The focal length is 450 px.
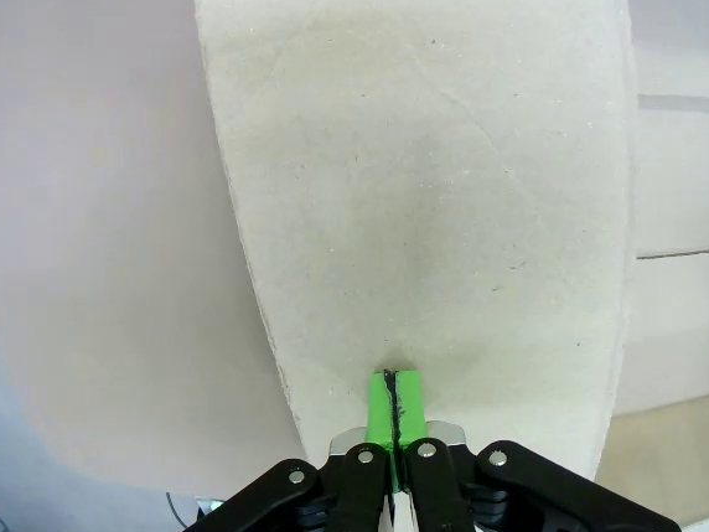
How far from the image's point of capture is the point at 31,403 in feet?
1.11

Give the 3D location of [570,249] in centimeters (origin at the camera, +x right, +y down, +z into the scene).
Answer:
(6.8, -0.5, 13.0)

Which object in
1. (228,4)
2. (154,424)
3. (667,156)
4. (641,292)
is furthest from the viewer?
(154,424)

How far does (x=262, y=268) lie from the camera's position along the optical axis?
144 millimetres

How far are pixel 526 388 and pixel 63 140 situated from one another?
0.953ft

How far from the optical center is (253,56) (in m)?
0.12

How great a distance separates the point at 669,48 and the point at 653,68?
0.057 feet

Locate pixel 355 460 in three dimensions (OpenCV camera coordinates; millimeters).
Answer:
(0, 47, 102)

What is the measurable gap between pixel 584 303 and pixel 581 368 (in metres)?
0.03

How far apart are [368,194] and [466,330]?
0.06m

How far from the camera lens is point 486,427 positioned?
15.8cm

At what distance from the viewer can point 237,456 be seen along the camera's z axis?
323 mm

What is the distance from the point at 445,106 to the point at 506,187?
3.0 centimetres

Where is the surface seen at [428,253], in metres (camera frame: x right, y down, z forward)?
(0.023, -0.004, 0.137)

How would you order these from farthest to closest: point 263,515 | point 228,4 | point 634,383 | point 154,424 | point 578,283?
point 154,424 > point 634,383 > point 578,283 > point 228,4 > point 263,515

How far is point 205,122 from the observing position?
22.6cm

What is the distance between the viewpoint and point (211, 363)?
0.945ft

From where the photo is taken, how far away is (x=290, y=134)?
128 millimetres

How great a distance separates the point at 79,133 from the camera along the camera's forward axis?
0.23 meters

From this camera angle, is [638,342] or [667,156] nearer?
[667,156]

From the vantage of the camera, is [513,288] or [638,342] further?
[638,342]

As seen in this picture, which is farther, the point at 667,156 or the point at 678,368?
the point at 678,368

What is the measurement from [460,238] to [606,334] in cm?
6.5
